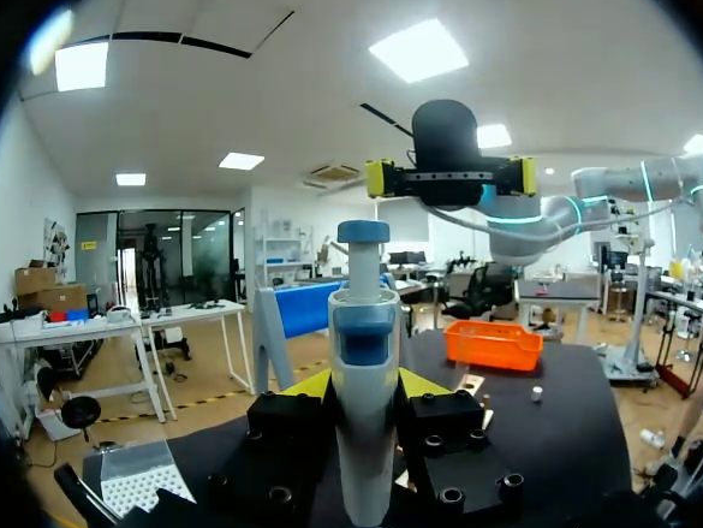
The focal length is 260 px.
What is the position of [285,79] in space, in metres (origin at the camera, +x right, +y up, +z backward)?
(-0.604, 1.642, -1.787)

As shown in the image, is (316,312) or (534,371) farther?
(534,371)

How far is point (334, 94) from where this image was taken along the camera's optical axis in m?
2.087

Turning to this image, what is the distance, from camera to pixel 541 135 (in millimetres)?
2346

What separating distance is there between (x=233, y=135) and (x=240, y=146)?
351 mm

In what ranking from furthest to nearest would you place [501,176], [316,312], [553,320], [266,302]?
1. [553,320]
2. [316,312]
3. [266,302]
4. [501,176]

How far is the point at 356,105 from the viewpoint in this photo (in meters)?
2.307

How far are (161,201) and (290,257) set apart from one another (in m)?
3.373

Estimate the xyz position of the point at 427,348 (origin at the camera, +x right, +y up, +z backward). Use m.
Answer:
(0.250, -0.278, -0.787)

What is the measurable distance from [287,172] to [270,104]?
2198 millimetres

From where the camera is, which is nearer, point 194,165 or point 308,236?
point 194,165

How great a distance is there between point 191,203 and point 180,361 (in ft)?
13.399

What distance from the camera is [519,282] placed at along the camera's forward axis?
2.304 metres

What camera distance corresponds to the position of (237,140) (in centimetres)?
283.2

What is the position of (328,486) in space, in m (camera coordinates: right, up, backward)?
(-0.036, -0.304, -0.251)

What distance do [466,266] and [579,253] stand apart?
253.2 cm

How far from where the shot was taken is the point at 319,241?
5.791 meters

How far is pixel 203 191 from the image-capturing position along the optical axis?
15.755 feet

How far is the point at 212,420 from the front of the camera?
1.330m

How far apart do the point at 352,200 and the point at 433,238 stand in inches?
85.72

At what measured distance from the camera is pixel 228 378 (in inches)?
79.29

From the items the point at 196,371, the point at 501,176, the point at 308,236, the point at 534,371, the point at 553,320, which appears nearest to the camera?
the point at 501,176

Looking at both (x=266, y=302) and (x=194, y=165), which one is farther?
(x=194, y=165)
